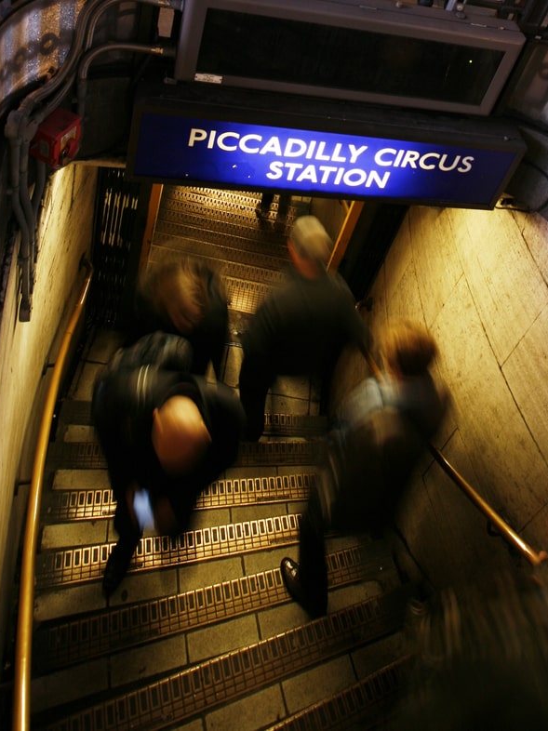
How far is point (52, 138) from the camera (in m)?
2.637
